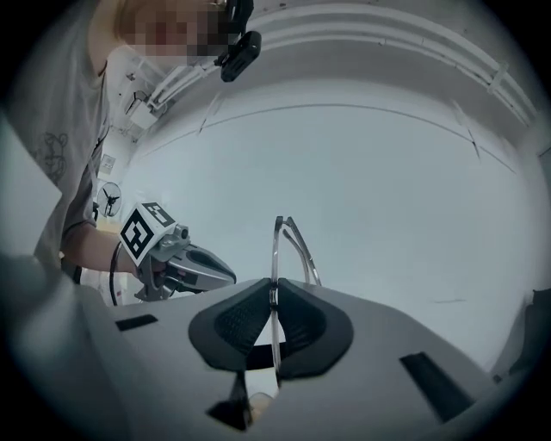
distance from camera to the spot at (294, 121)? A rough figure will do. ~28 inches
Tell me the distance from the viewpoint to the spot at (338, 201). A rough figure will do. ~22 inches
is the spot at (325, 234) closer than 10 inches to the camera no
which is nearer, the spot at (328, 174) or the spot at (168, 193) the spot at (328, 174)
Quick sanity check: the spot at (339, 233) more than 40 inches out from the camera? no
